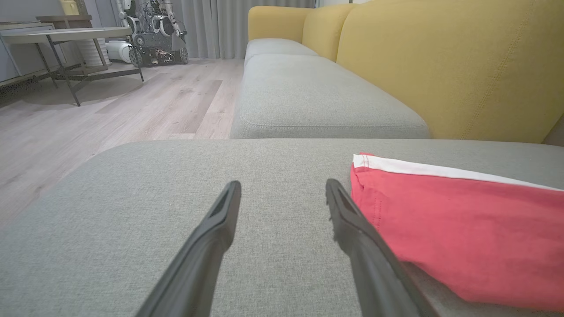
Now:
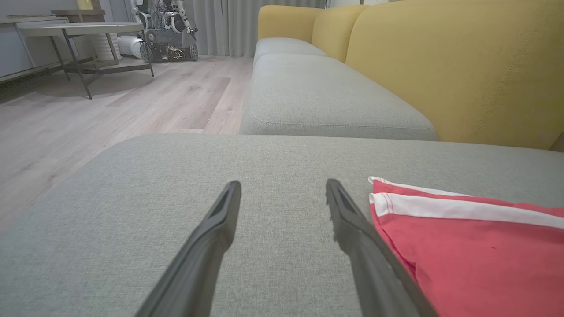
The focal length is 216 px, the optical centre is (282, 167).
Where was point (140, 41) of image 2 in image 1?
[129, 46]
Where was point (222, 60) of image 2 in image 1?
[213, 62]
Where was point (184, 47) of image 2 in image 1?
[174, 51]
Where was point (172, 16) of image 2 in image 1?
[160, 20]
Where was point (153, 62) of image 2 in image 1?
[142, 67]
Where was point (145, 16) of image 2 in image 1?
[133, 20]
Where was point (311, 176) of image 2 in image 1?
[302, 182]
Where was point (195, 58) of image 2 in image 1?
[186, 61]
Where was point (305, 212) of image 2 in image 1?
[296, 221]
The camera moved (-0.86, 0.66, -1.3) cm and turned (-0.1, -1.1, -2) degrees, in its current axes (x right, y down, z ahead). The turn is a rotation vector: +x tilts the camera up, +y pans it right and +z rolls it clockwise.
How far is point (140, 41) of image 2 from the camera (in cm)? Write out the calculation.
Same point in image 1: (129, 46)
Lens distortion: too large to triangulate
Depth by eye ≈ 257.0 cm
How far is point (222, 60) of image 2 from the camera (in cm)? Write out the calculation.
Same point in image 1: (213, 62)
Lens distortion: small
Corrected for the turn = (213, 62) rotated by (0.1, 1.1, 2) degrees = (221, 60)
Disparity in x = 221 - 222 = -1 px, too small to triangulate
Depth by eye ≈ 302.1 cm
